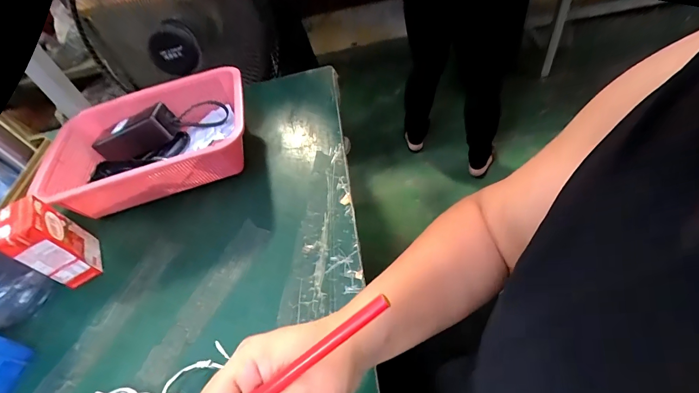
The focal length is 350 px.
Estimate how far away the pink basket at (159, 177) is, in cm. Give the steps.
Endpoints: (29, 186), (244, 117)
Real size ≈ 34.6 cm
Size in the image = √((244 − 29)² + (186 − 117)²) = 226 px
Distance = focal length × real size / size in the image = 350 × 34.6 / 226 = 53.6 cm
